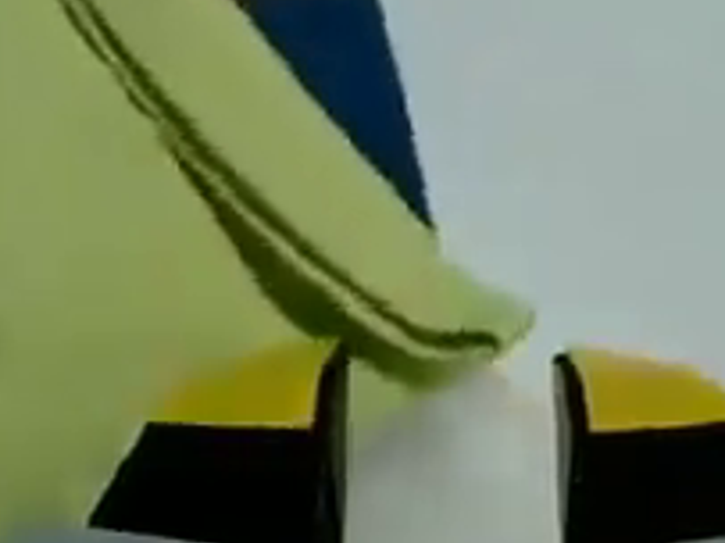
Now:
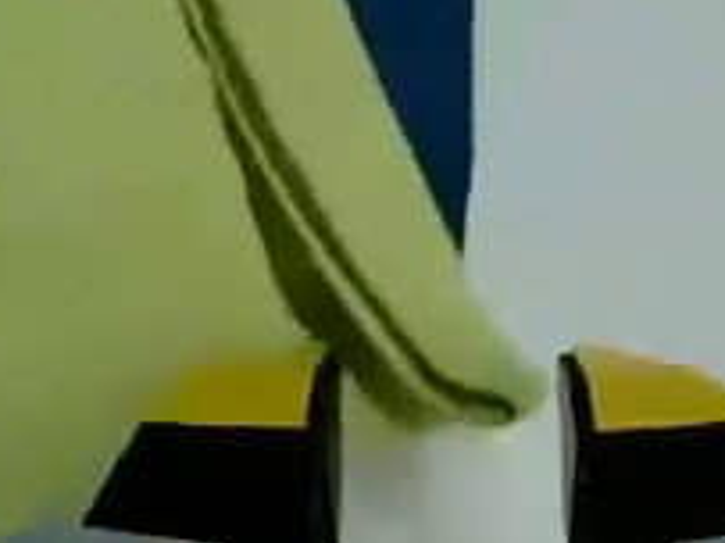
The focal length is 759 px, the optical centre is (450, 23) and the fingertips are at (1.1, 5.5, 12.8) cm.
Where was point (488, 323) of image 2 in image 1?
[465, 278]
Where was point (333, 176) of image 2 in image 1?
[287, 185]
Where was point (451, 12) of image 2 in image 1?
[359, 12]
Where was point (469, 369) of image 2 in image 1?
[454, 319]
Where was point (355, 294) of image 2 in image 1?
[334, 284]
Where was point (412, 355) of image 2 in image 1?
[398, 323]
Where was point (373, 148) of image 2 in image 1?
[317, 151]
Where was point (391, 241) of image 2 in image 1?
[354, 228]
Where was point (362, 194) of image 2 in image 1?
[318, 194]
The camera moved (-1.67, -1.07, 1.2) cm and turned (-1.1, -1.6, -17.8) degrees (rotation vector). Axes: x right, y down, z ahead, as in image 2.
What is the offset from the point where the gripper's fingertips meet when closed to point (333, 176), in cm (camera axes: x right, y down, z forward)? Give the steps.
Same point in image 1: (287, 185)
Lens distortion: too large to triangulate
Depth ≈ 15.1 cm
Right of the camera = (x - centre x) × depth / focal length = (333 - 450) × 15.1 / 759 = -2.3 cm
Down from the camera = (y - centre y) × depth / focal length = (176 - 23) × 15.1 / 759 = 3.0 cm
From the fingertips = (right, down, depth) - fingertips = (-2.3, 3.0, 15.1) - (1.1, 5.5, 12.8) = (-3.4, -2.5, 2.3) cm
Would the fingertips close on that exact spot? no
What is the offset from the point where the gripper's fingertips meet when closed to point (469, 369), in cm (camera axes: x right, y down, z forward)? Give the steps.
Same point in image 1: (454, 319)
Lens distortion: too large to triangulate
Depth ≈ 13.3 cm
Right of the camera ≈ 0.4 cm
Down from the camera ≈ 6.6 cm
From the fingertips = (right, down, depth) - fingertips = (0.4, 6.6, 13.3) - (1.1, 5.5, 12.8) = (-0.7, 1.1, 0.5) cm
Would the fingertips close on that exact spot? maybe
